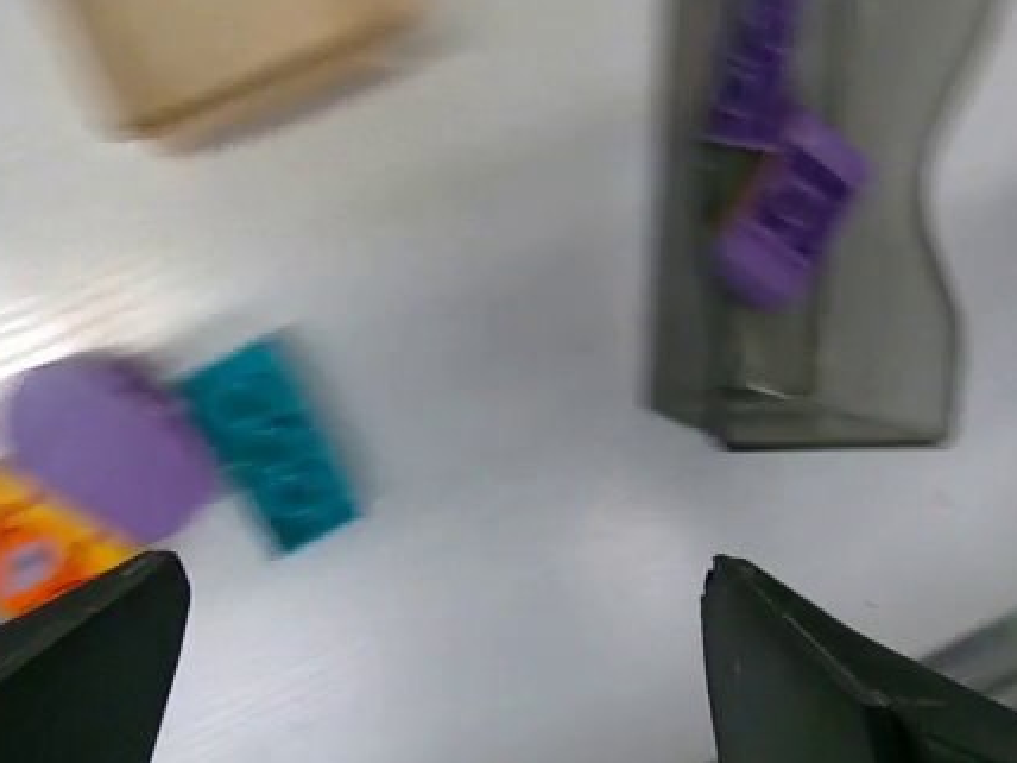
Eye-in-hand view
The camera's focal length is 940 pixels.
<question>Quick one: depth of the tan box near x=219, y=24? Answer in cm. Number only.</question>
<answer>27.8</answer>
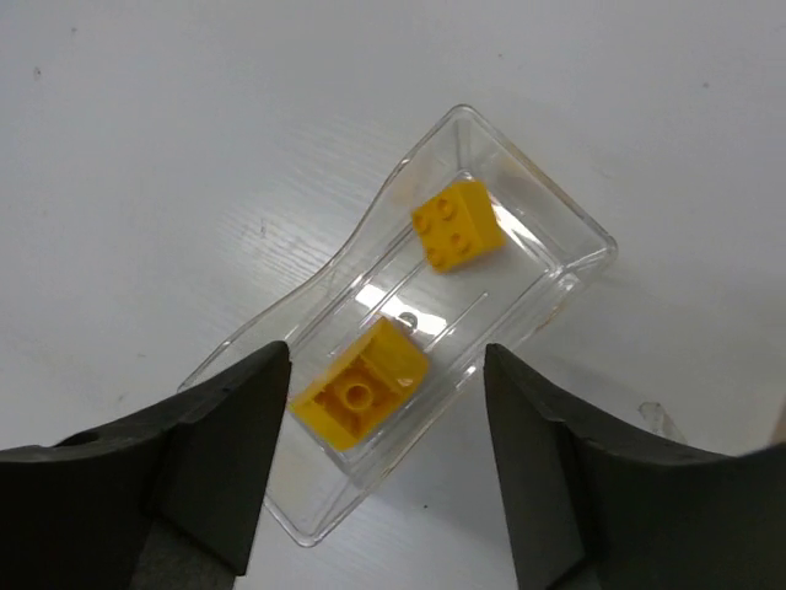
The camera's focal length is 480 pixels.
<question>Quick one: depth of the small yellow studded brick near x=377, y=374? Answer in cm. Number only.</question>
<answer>21.5</answer>
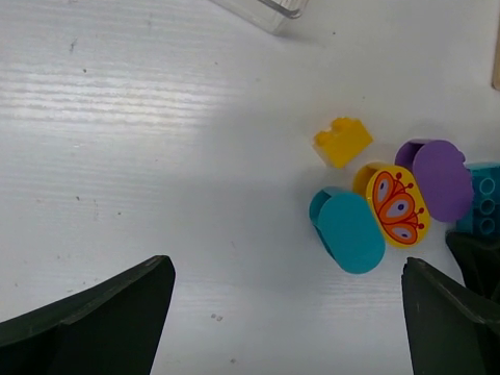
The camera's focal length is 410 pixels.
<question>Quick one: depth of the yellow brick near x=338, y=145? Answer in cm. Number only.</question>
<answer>27.4</answer>
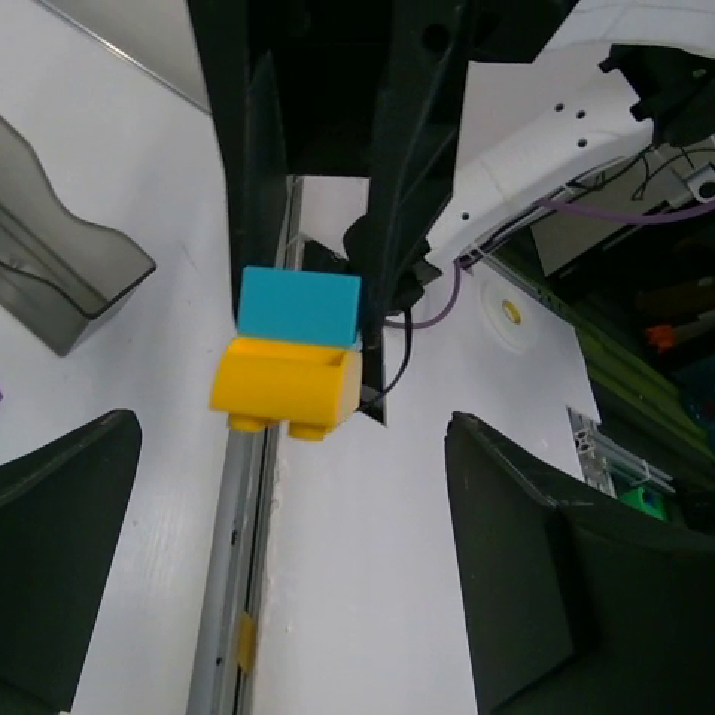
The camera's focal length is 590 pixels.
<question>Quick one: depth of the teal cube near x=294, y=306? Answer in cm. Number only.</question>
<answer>15.8</answer>
